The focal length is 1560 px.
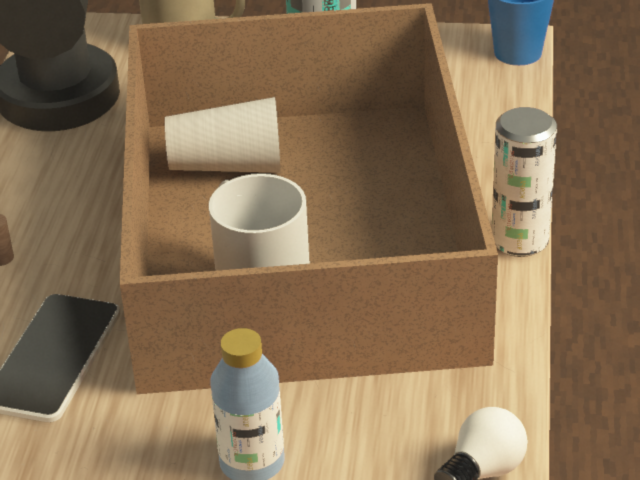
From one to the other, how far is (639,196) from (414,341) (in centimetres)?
131.5

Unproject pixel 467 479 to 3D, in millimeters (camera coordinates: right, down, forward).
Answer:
(111, 180, 1175)

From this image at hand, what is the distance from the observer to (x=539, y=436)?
49.11 inches

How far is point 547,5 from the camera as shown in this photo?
1634 millimetres

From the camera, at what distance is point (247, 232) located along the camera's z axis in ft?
4.246

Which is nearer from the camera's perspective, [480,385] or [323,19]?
[480,385]

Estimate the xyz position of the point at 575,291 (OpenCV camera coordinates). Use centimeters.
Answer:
(38.3, 7.7, 234.3)

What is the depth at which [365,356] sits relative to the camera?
1296 mm

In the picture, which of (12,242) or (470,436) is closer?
(470,436)

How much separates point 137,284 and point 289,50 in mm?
419

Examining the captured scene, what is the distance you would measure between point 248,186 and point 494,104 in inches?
14.54

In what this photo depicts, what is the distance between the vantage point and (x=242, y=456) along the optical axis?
1.201 m

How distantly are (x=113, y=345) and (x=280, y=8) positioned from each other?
177.1cm

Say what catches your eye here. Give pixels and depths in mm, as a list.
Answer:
- bottle (247, 409): 1170 mm
- cup (225, 139): 1490 mm

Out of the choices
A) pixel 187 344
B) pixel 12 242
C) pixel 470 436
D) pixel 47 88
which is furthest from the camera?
pixel 47 88

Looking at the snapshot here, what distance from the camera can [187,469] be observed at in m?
1.234

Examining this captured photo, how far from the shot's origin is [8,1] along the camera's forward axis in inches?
60.11

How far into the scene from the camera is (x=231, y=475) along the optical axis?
1.221 meters
